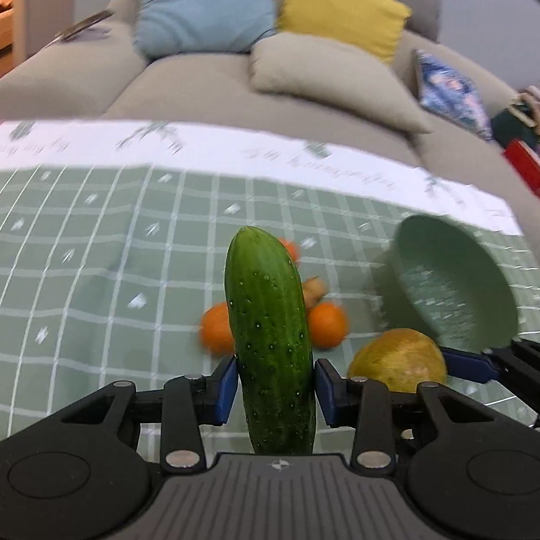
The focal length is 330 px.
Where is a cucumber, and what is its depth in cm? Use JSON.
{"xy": [261, 278], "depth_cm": 12.4}
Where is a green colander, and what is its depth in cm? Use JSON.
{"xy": [439, 284], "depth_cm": 41.5}
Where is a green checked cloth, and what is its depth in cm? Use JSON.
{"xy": [70, 280], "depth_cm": 28.2}
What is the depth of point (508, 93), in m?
1.02
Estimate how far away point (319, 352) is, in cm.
31.3
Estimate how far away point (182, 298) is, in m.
0.31
